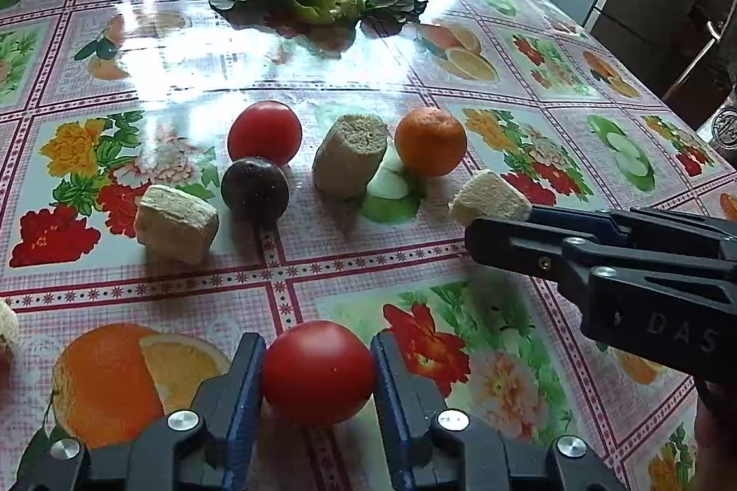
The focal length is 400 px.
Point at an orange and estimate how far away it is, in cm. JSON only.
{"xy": [428, 137], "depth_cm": 18.1}
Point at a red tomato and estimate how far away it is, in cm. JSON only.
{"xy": [316, 373], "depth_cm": 10.1}
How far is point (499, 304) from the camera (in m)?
0.163
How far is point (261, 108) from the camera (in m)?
0.164
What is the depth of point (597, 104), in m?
0.305
